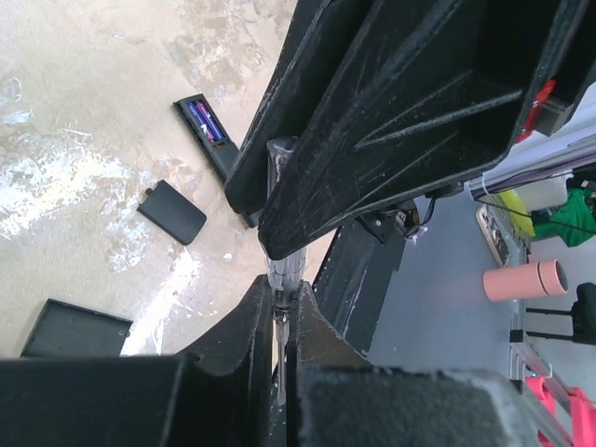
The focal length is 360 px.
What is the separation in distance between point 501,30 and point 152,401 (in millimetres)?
102

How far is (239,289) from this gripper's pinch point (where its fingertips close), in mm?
229

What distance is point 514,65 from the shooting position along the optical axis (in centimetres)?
8.8

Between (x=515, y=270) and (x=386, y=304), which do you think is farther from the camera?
(x=515, y=270)

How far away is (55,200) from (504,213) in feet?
3.154

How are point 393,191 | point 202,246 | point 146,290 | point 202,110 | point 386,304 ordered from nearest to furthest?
point 393,191 → point 146,290 → point 202,246 → point 202,110 → point 386,304

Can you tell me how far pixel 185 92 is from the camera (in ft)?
1.253

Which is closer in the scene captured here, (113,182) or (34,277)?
(34,277)

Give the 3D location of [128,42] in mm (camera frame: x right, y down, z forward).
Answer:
(-171, -180, 352)

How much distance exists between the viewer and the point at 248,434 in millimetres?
80

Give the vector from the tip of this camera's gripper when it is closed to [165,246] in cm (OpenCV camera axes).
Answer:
(-11.6, -0.7, 17.7)

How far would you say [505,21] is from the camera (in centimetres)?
8.4

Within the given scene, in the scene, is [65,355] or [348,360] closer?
[348,360]

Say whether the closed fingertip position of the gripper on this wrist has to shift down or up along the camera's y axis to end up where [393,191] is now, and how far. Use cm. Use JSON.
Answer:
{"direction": "up", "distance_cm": 3.5}

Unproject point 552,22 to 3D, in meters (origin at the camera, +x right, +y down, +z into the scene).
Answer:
(0.054, -0.044, 0.078)

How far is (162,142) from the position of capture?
34.9cm

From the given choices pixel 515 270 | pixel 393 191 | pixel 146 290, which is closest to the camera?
pixel 393 191

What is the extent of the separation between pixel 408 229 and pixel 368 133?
0.528 metres

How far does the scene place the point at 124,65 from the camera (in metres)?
0.342

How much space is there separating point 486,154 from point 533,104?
0.057ft

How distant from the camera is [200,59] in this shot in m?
0.407

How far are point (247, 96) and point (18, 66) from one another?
8.87 inches

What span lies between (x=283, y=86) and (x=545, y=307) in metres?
2.279

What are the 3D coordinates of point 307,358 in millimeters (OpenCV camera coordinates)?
(1, 26, 72)

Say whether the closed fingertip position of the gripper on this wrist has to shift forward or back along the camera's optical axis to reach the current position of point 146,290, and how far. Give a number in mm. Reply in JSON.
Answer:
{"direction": "forward", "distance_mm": 156}

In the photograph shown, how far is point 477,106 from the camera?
0.094 m

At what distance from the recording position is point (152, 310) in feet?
0.996
